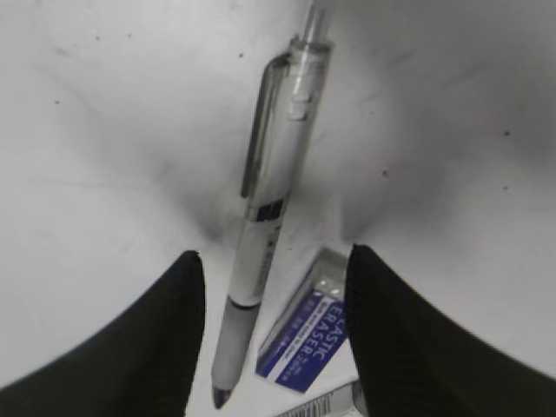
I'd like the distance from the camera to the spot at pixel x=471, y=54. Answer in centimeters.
11.2
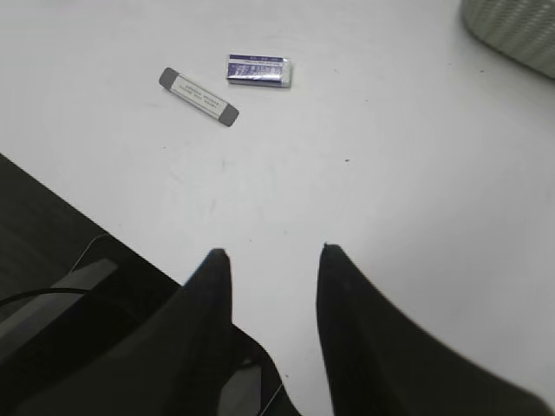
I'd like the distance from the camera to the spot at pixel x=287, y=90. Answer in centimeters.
32.9
